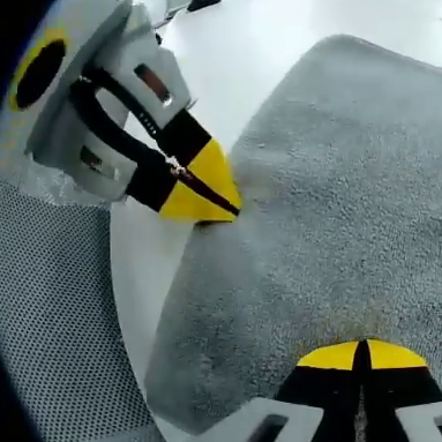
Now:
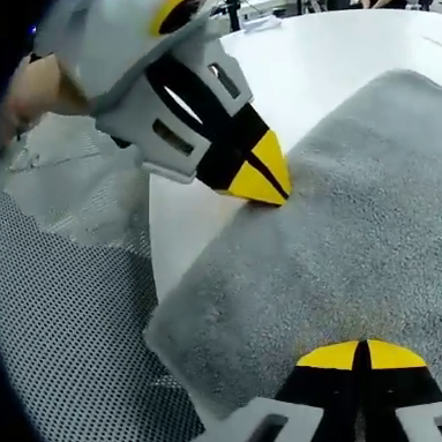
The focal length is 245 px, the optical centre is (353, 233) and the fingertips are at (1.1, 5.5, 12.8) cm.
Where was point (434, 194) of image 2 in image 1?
[398, 173]
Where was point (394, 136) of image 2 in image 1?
[343, 113]
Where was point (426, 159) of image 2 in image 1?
[382, 134]
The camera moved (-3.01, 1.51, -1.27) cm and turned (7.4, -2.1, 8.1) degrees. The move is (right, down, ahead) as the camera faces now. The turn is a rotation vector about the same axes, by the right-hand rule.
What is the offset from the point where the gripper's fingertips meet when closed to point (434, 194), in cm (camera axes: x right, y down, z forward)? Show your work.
Match in image 1: (398, 173)
Lens distortion: too large to triangulate
Depth by eye ≈ 16.7 cm
Right of the camera ≈ 5.8 cm
Down from the camera ≈ -2.8 cm
From the fingertips = (right, down, depth) - fingertips = (5.8, -2.8, 16.7) - (1.1, 5.5, 12.8) = (4.7, -8.3, 3.9) cm
Between the fingers? no
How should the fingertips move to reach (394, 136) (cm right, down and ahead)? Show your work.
Match in image 1: (343, 113)
Lens distortion: too large to triangulate
Depth by eye ≈ 18.9 cm
Right of the camera ≈ 3.3 cm
Down from the camera ≈ -8.0 cm
From the fingertips = (right, down, depth) - fingertips = (3.3, -8.0, 18.9) - (1.1, 5.5, 12.8) = (2.2, -13.5, 6.1) cm
Between the fingers? no
